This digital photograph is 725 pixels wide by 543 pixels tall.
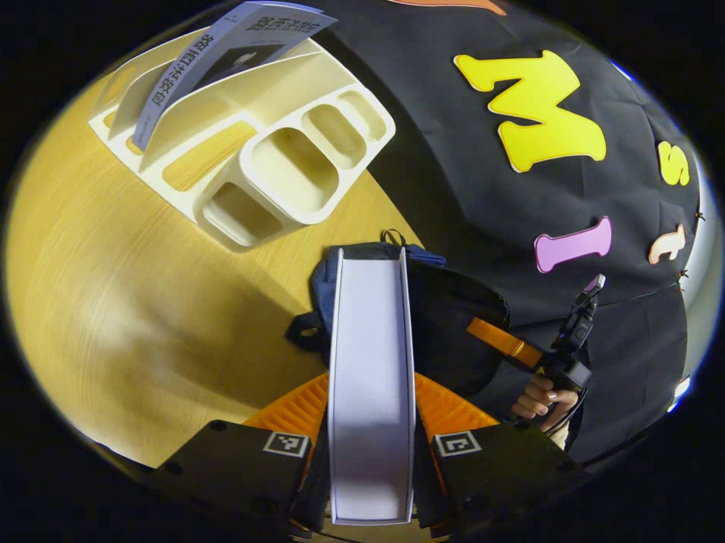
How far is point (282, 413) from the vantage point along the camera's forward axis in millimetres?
87

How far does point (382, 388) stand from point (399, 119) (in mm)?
495

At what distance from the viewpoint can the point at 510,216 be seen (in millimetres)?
512

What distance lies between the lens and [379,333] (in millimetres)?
116

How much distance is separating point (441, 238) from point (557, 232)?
0.35 meters

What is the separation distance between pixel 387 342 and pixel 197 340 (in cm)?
24.9

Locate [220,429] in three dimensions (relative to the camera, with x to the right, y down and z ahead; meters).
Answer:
(-0.054, 0.065, 0.059)

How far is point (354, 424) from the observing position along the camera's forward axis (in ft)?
0.28

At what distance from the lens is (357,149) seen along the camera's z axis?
0.26 meters

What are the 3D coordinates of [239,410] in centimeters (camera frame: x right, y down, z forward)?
(-17.0, 20.9, 24.3)

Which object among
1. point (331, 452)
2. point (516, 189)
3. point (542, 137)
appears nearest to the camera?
point (331, 452)

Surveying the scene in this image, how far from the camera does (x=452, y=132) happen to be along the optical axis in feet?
1.26

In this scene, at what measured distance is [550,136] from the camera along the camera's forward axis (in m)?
0.30

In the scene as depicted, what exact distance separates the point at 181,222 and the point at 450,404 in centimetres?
33.3

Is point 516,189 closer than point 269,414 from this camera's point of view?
No

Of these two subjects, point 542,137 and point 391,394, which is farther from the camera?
point 542,137

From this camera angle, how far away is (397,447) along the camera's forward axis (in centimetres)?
7.7
